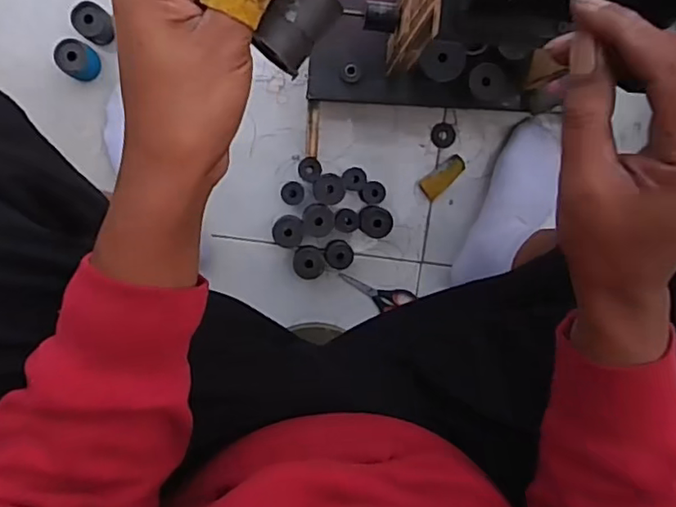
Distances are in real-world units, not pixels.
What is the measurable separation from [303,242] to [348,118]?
0.19 m

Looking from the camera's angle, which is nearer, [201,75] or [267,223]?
[201,75]

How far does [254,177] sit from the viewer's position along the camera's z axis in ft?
2.74

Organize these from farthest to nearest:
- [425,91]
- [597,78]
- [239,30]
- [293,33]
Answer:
[425,91] > [293,33] > [239,30] > [597,78]

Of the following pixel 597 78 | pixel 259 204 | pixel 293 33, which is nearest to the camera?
pixel 597 78

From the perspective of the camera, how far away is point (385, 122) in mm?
845

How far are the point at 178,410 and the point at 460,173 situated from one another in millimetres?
591

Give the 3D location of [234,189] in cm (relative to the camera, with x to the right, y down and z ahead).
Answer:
(-14.7, -9.1, 82.9)

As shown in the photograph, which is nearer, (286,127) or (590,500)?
(590,500)

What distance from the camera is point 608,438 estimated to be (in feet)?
1.17

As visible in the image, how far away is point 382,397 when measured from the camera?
1.726 feet

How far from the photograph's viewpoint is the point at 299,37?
0.34 metres

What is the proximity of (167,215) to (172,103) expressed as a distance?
0.06 m

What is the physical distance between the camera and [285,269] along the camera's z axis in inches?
33.74

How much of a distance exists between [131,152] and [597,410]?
0.31 metres

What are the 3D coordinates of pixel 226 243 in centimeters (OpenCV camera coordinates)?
(-15.9, -1.5, 83.4)

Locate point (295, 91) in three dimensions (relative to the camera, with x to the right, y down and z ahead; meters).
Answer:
(-0.059, -0.227, 0.822)

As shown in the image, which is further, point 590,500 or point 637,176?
point 590,500

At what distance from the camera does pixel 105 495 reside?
0.33 meters

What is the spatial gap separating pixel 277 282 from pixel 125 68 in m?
0.58

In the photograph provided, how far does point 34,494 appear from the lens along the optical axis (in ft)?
1.06

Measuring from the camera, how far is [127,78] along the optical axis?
0.971ft

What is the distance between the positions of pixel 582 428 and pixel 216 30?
1.048 ft
